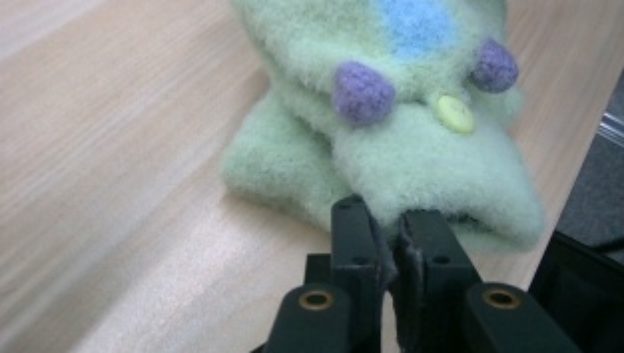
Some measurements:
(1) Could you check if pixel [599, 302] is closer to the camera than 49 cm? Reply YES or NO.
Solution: YES
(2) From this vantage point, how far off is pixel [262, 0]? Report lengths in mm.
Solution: 123 mm
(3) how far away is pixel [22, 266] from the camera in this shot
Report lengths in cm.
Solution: 12.4 cm
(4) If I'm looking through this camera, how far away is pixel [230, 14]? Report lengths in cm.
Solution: 18.6 cm
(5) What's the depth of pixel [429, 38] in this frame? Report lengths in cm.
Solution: 11.1 cm
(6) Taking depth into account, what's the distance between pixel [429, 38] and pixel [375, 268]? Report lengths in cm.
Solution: 6.6 cm
